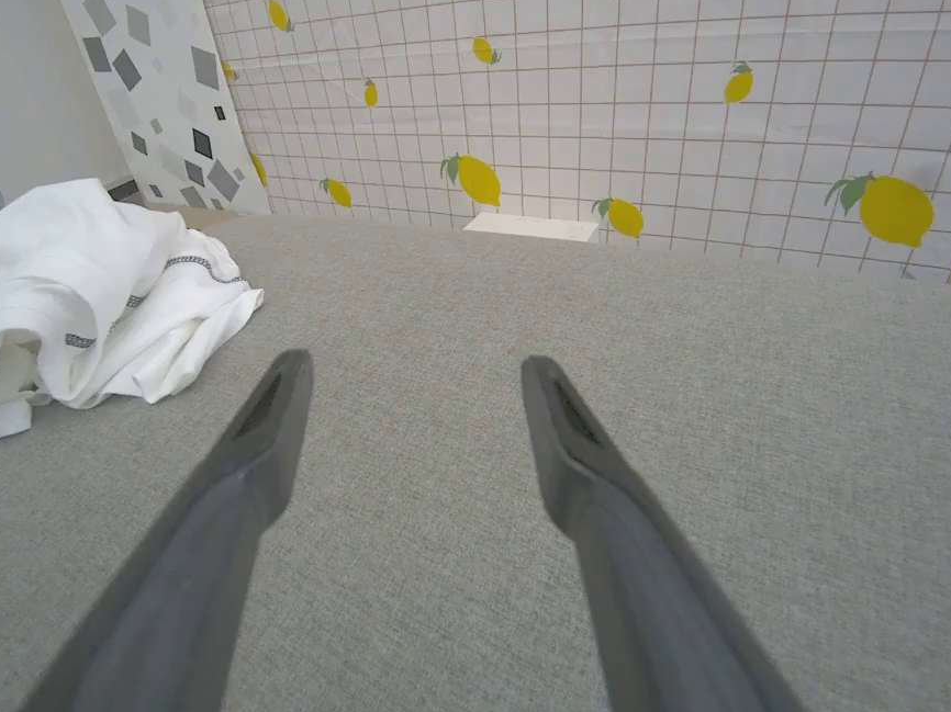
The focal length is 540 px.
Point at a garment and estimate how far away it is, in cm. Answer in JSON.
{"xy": [96, 296], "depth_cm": 29.1}
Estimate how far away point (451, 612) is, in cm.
17.8
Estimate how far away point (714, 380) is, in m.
0.25
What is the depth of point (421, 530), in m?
0.21
